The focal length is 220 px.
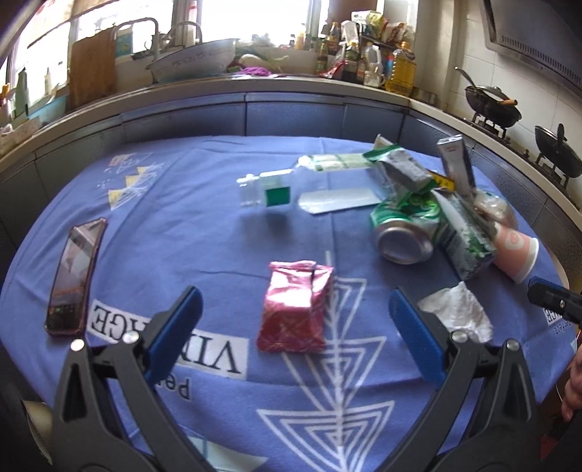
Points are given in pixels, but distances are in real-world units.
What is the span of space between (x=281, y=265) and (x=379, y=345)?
0.113m

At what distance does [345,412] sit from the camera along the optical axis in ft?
0.400

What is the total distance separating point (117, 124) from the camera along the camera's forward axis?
431 mm

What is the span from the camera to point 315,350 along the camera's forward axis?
0.513ft

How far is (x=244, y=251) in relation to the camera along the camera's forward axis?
0.224 meters

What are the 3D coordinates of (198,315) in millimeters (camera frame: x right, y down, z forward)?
(-50, 45, 103)

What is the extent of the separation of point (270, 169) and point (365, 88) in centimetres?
66.8

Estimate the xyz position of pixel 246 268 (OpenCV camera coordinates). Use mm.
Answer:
(-45, 37, 209)

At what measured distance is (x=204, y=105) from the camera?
0.536 m

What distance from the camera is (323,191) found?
311 mm

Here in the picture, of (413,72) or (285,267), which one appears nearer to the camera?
(285,267)

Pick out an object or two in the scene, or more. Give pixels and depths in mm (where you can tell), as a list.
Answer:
- squashed green-and-white carton (466,236): 202 mm
- blue woven tablecloth (204,188): 297 mm
- crinkled pink foil packet (295,308): 158 mm
- smartphone (72,275)
- dented green aluminium can (403,228): 188 mm
- clear plastic bottle (291,185)

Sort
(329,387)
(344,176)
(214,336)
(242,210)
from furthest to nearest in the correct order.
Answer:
(344,176) → (242,210) → (214,336) → (329,387)

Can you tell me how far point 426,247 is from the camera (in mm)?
184

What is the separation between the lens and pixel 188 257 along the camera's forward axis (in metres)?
0.210

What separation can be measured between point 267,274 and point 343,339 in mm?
91

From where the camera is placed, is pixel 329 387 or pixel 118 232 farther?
pixel 118 232

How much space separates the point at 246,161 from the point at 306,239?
20.3cm
